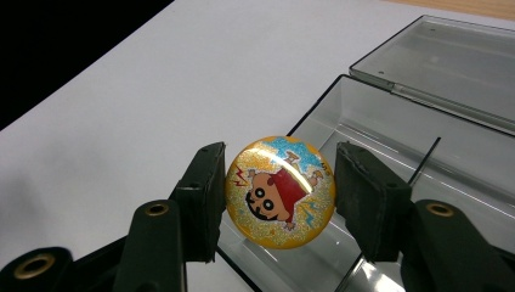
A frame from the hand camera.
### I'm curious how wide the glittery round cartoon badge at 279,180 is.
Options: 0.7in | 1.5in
1.5in

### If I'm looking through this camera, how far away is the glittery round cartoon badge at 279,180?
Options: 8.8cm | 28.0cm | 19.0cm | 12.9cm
8.8cm

